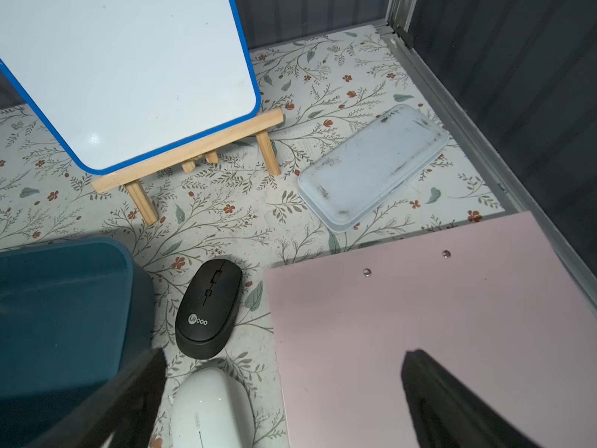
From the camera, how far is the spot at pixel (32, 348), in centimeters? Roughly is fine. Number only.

27

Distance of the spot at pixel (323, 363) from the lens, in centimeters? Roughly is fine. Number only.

25

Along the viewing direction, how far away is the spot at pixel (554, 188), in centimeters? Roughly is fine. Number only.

36

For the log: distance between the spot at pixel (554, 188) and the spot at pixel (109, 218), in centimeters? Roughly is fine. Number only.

62

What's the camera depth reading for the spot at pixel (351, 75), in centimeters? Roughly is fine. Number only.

45

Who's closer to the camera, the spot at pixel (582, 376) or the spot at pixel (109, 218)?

spot at pixel (582, 376)

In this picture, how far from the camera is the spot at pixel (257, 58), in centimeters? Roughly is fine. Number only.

49

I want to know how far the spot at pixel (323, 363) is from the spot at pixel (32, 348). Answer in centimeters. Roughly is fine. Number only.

33

